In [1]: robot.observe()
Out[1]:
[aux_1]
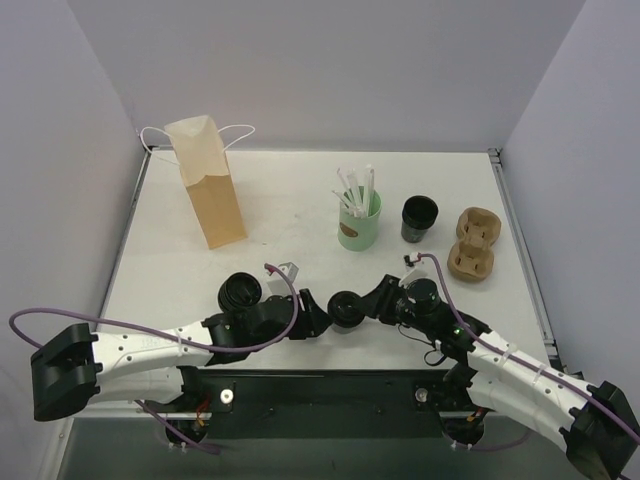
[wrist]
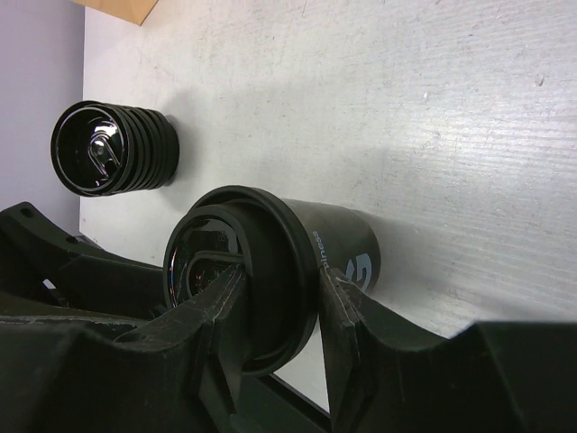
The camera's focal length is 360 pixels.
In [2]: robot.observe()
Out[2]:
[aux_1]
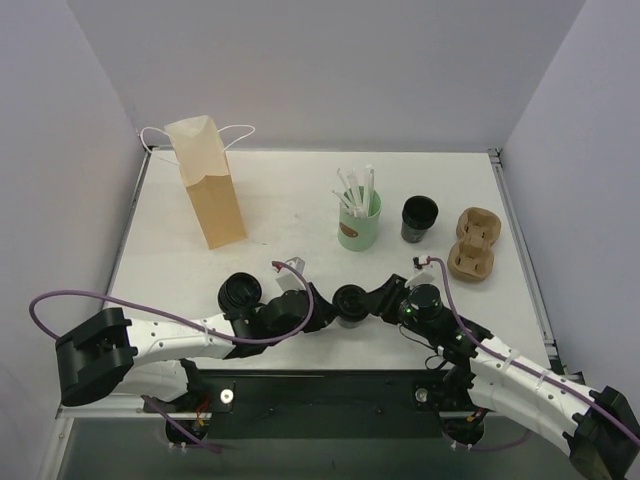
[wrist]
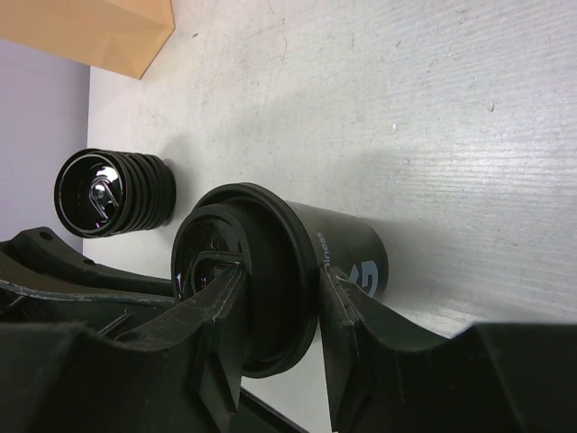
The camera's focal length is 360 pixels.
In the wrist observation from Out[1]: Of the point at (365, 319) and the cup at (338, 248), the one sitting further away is the cup at (338, 248).
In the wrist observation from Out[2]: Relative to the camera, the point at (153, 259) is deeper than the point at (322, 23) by 19.4 cm.
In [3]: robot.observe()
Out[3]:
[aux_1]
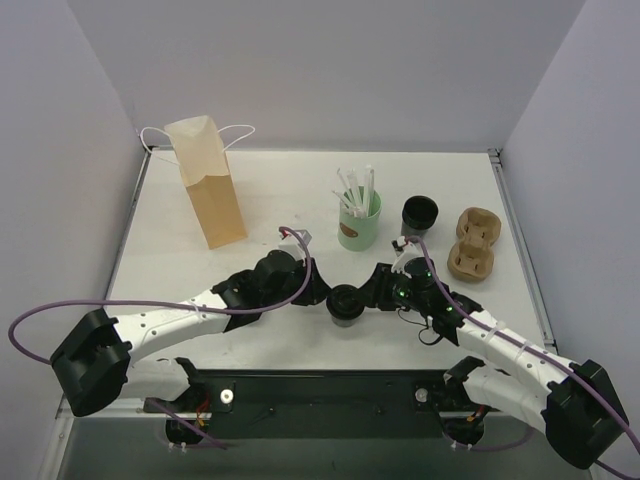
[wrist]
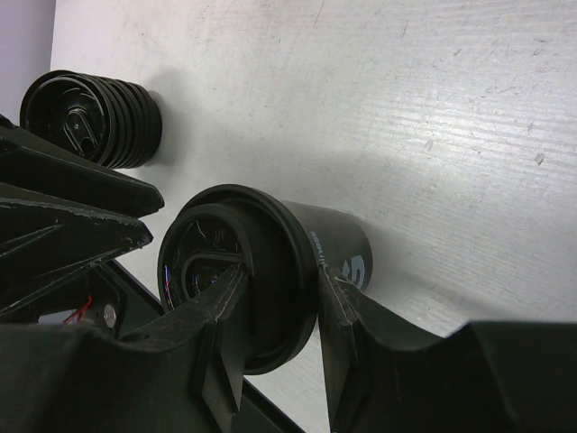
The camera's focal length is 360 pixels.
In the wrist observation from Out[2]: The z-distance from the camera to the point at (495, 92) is 17.5 cm.
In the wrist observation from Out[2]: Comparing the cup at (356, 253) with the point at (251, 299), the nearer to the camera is the point at (251, 299).
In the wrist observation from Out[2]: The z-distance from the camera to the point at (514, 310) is 16.7 cm.
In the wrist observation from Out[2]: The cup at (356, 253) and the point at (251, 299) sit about 7.1 cm from each other.
